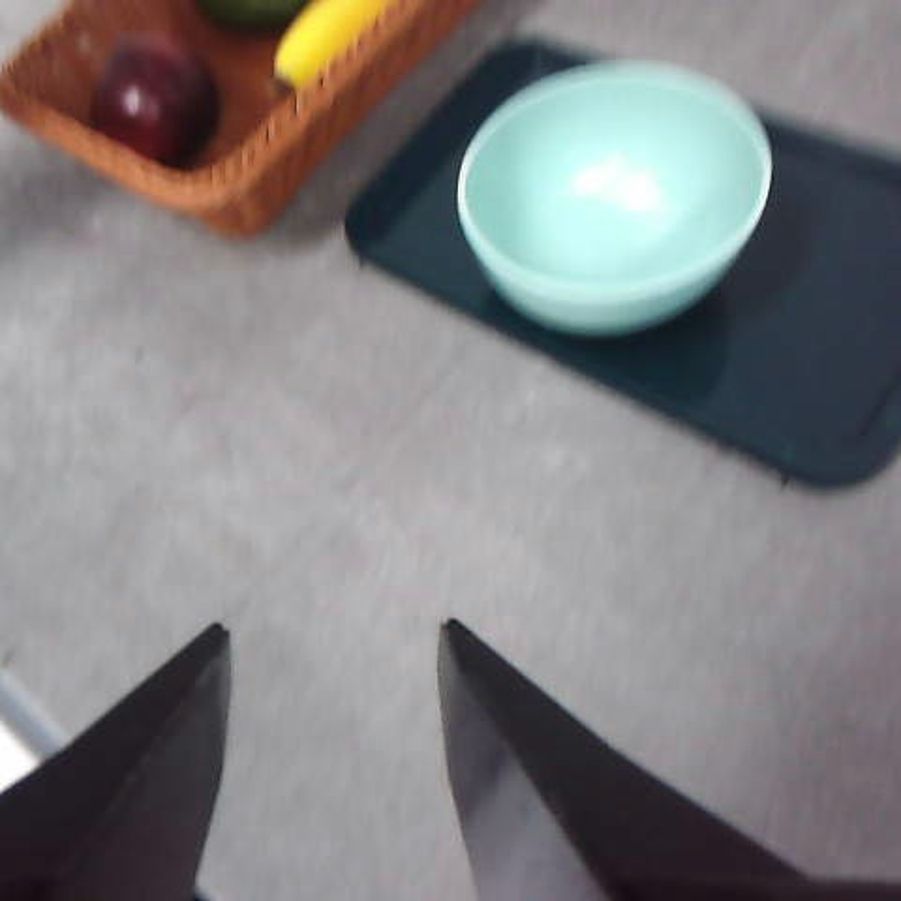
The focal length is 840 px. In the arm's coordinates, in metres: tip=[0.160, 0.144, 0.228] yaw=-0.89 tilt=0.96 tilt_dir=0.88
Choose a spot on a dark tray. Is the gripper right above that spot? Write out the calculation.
Dark tray: pixel (793, 357)
Spot straight below the gripper: (492, 843)
Offset right in the image ≈ 0.141 m
Offset up in the image ≈ 0.178 m
Image right, in the arm's axes = (cos(yaw), sin(yaw)) = (cos(-0.89), sin(-0.89)) = (0.629, -0.777)
Image up, in the arm's axes = (-sin(yaw), cos(yaw)) = (0.777, 0.629)
Move = offset right × image right + offset up × image up = 0.141 × (0.629, -0.777) + 0.178 × (0.777, 0.629) = (0.227, 0.002) m
Target = tip + move = (0.160, 0.144) + (0.227, 0.002) = (0.387, 0.146) m
Distance to move = √(0.227² + 0.002²) = 0.227 m
Lined up (within 0.02 m)? 0.227 ≥ 0.02, so no
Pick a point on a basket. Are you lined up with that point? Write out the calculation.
Basket: pixel (274, 132)
Spot straight below the gripper: (492, 843)
Offset right in the image ≈ -0.064 m
Offset up in the image ≈ 0.296 m
Image right, in the arm's axes = (cos(yaw), sin(yaw)) = (cos(-0.89), sin(-0.89)) = (0.629, -0.777)
Image up, in the arm's axes = (-sin(yaw), cos(yaw)) = (0.777, 0.629)
Move = offset right × image right + offset up × image up = -0.064 × (0.629, -0.777) + 0.296 × (0.777, 0.629) = (0.190, 0.236) m
Target = tip + move = (0.160, 0.144) + (0.190, 0.236) = (0.350, 0.380) m
Distance to move = √(0.190² + 0.236²) = 0.303 m
Lined up (within 0.02 m)? 0.303 ≥ 0.02, so no
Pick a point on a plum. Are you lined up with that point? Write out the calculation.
Plum: pixel (154, 98)
Spot straight below the gripper: (492, 843)
Offset right in the image ≈ -0.131 m
Offset up in the image ≈ 0.345 m
Image right, in the arm's axes = (cos(yaw), sin(yaw)) = (cos(-0.89), sin(-0.89)) = (0.629, -0.777)
Image up, in the arm's axes = (-sin(yaw), cos(yaw)) = (0.777, 0.629)
Move = offset right × image right + offset up × image up = -0.131 × (0.629, -0.777) + 0.345 × (0.777, 0.629) = (0.186, 0.319) m
Target = tip + move = (0.160, 0.144) + (0.186, 0.319) = (0.346, 0.463) m
Distance to move = √(0.186² + 0.319²) = 0.369 m
Lined up (within 0.02 m)? 0.369 ≥ 0.02, so no
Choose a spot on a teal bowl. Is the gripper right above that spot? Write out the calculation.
Teal bowl: pixel (612, 186)
Spot straight below the gripper: (492, 843)
Offset right in the image ≈ 0.086 m
Offset up in the image ≈ 0.276 m
Image right, in the arm's axes = (cos(yaw), sin(yaw)) = (cos(-0.89), sin(-0.89)) = (0.629, -0.777)
Image up, in the arm's axes = (-sin(yaw), cos(yaw)) = (0.777, 0.629)
Move = offset right × image right + offset up × image up = 0.086 × (0.629, -0.777) + 0.276 × (0.777, 0.629) = (0.269, 0.107) m
Target = tip + move = (0.160, 0.144) + (0.269, 0.107) = (0.429, 0.251) m
Distance to move = √(0.269² + 0.107²) = 0.289 m
Lined up (within 0.02 m)? 0.289 ≥ 0.02, so no
